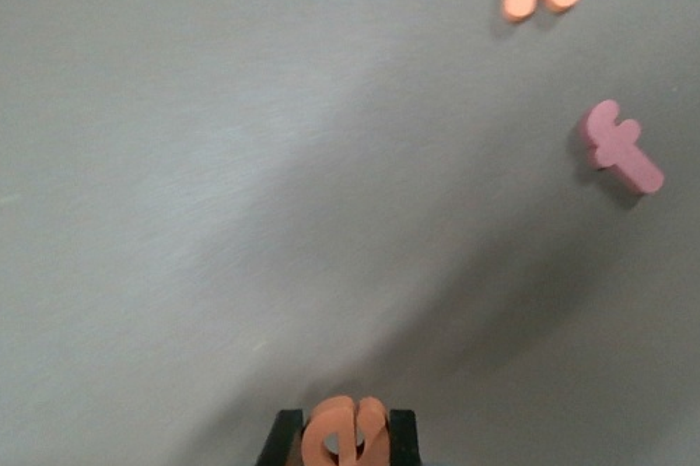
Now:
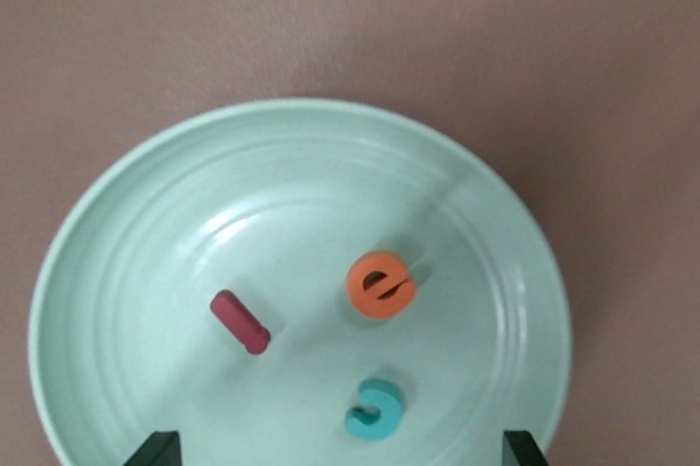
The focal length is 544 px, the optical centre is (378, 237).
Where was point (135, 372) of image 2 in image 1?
out of view
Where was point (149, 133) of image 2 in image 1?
out of view
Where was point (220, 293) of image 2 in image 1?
out of view
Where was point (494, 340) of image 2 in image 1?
out of view
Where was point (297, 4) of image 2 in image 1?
out of view
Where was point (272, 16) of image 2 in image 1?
out of view
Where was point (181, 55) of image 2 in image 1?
out of view
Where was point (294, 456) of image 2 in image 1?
out of view
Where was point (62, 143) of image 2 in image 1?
out of view
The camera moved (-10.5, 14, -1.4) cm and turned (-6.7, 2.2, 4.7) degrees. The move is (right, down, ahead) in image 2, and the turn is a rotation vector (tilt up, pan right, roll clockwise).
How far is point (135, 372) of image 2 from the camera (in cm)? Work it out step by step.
Same point in image 1: out of view, so can't triangulate
Depth: about 21.1 cm
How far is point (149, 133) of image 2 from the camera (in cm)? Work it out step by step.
Same point in image 1: out of view, so can't triangulate
Depth: about 20.2 cm
